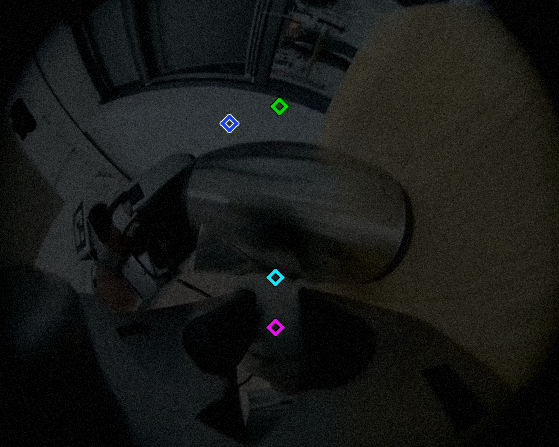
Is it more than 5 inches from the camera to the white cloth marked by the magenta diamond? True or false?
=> False
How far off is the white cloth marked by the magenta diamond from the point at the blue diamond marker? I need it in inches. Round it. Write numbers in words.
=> Thirty-four inches
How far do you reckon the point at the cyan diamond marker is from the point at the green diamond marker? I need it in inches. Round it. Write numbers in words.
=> Thirty-three inches
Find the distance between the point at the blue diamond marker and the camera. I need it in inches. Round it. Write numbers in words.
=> Twenty-three inches
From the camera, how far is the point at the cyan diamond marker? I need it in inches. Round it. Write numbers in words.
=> Four inches
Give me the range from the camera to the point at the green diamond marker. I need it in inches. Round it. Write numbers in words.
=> Twenty-three inches
